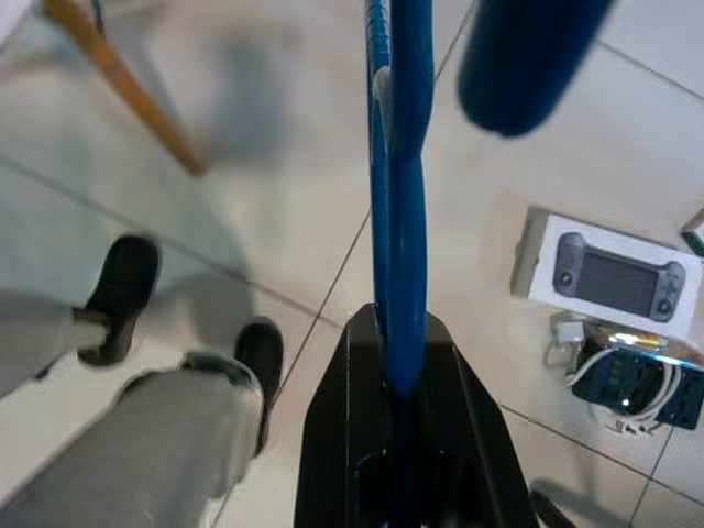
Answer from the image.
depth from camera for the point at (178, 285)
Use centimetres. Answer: About 61.5 cm
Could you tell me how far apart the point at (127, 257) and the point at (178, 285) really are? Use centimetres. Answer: About 7.4 cm
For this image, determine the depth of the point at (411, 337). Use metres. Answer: About 0.069 m
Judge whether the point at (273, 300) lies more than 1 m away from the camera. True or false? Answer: False
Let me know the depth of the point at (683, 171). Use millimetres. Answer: About 664 mm
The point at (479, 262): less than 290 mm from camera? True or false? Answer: False
